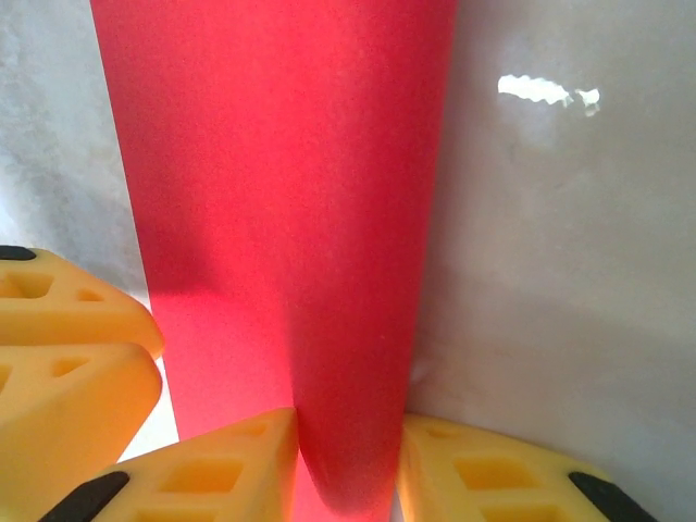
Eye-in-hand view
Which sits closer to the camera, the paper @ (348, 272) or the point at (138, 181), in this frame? The paper @ (348, 272) is closer.
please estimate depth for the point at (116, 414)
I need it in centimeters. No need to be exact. Depth: 8 centimeters.
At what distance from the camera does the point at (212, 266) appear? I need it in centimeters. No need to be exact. Around 10 centimeters.
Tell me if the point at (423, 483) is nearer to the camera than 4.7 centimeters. No
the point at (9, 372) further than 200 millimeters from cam No
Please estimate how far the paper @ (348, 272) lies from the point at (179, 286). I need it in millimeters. It comes to 61 millimeters.
